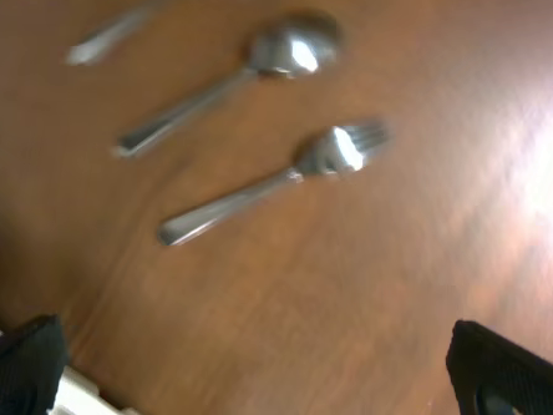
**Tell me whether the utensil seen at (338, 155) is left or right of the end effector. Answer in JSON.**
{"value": "right"}

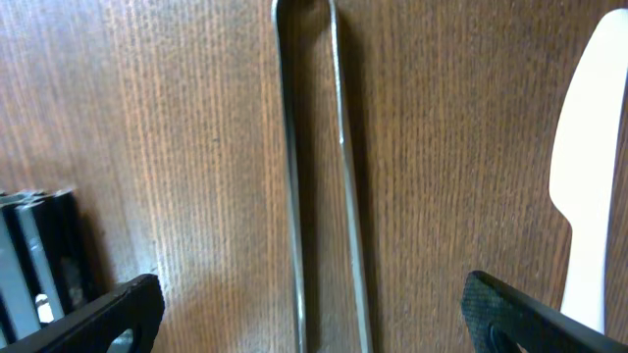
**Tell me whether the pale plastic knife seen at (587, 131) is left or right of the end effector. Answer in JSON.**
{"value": "right"}

